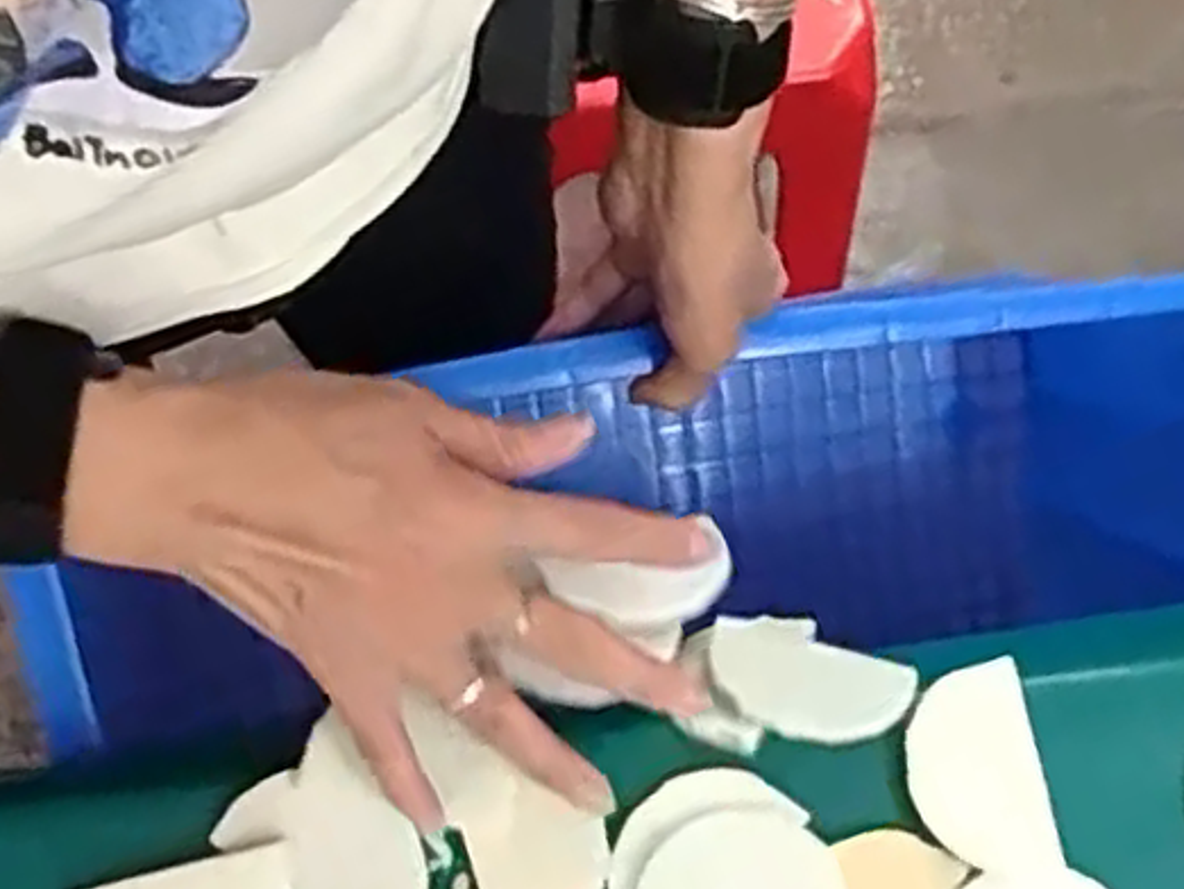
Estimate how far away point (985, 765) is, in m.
0.462
